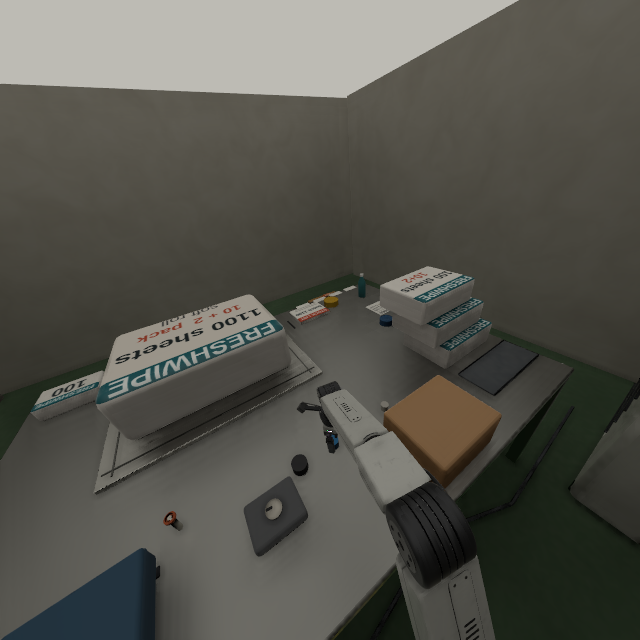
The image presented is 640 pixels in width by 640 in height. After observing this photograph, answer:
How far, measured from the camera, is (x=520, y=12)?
6.012 feet

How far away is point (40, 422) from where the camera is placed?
4.180 feet

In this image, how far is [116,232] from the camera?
280.1cm

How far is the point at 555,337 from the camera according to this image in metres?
2.385

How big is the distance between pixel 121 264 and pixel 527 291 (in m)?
4.792

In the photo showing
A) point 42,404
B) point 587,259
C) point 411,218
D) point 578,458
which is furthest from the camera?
point 411,218

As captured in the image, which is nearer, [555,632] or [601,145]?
[555,632]

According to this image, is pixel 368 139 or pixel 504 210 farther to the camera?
pixel 368 139

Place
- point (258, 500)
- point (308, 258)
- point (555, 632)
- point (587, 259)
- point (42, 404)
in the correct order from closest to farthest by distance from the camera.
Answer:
point (258, 500) → point (555, 632) → point (42, 404) → point (587, 259) → point (308, 258)

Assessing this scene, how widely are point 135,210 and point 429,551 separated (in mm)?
3839

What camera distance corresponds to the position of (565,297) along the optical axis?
2209mm

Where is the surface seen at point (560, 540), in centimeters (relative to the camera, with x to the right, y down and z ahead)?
(131.7, 120.7, 125.9)

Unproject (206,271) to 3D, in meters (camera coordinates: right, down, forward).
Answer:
(-1.725, -0.737, 3.496)

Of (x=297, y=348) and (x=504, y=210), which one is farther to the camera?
(x=504, y=210)

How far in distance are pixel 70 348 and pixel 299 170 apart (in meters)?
4.058

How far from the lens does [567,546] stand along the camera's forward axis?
123.7 centimetres

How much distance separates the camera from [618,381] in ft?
6.728

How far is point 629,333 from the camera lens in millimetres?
1948

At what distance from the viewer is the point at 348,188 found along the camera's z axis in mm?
4193

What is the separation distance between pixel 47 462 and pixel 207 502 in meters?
0.868

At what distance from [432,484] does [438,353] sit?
1101 millimetres

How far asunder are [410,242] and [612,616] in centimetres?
348.6

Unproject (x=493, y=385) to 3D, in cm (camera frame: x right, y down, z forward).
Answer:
(85.3, 32.2, 113.1)
